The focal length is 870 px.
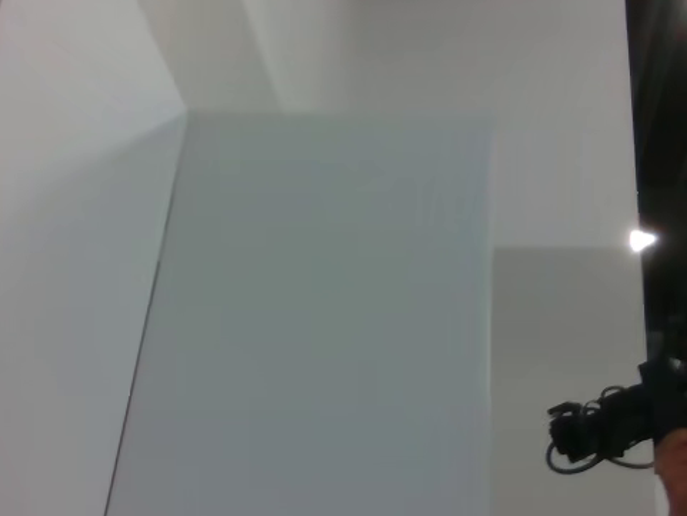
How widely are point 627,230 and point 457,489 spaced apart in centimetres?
138.3

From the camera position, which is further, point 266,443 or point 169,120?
point 169,120

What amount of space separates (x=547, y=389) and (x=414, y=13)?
1142 millimetres

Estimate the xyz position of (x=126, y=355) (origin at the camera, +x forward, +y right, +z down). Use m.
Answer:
(0.942, -0.237, 0.106)

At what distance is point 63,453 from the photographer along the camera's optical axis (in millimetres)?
799

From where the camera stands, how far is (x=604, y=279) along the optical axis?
204.4cm

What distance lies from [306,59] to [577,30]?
2.891 feet

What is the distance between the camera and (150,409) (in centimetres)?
94.1

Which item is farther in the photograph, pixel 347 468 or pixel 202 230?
pixel 202 230

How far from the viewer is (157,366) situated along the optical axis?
964 millimetres

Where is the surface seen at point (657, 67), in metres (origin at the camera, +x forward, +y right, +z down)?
(3.867, 1.350, -0.818)

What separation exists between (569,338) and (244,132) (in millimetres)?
1126

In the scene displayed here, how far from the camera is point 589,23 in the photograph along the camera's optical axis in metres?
2.42

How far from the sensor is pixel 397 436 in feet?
2.96

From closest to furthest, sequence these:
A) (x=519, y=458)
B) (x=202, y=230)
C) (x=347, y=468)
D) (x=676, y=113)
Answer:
(x=347, y=468), (x=202, y=230), (x=519, y=458), (x=676, y=113)

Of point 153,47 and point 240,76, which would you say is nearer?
point 153,47

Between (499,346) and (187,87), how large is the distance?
1098 millimetres

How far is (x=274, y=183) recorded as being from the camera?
1071mm

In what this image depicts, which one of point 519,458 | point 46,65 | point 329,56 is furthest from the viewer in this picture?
point 329,56

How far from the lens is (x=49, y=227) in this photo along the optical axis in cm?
76.8

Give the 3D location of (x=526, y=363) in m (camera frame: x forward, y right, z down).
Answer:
(1.954, 0.407, 0.236)

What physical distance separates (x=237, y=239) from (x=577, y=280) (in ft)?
3.98

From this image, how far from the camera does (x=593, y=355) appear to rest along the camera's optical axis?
6.417 ft
